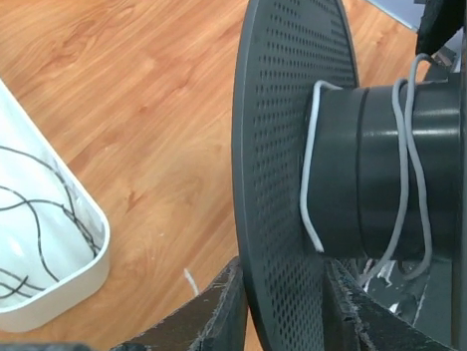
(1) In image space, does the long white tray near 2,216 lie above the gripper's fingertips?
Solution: Yes.
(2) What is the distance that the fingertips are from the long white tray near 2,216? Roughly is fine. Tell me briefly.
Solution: Approximately 0.32 meters.
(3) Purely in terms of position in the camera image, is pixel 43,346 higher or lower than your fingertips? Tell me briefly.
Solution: Pixel 43,346 is lower in the camera image.
